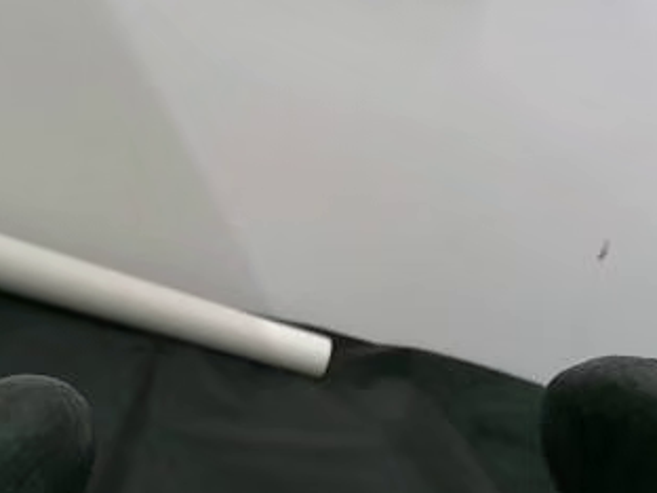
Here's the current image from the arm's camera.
Along the camera's viewing axis, the spot at pixel (x=121, y=260) is 0.534m out.
The distance of the spot at pixel (x=194, y=79) from the spot at pixel (x=285, y=308) is about 0.154m.
Looking through the camera, the spot at pixel (x=285, y=308) is about 0.549m away.
From the lens, the spot at pixel (x=194, y=79) is about 0.526m away.
Looking through the camera, the spot at pixel (x=342, y=291) is about 0.551m away.
From the viewpoint of this photo, the spot at pixel (x=17, y=83) is 0.521m away.
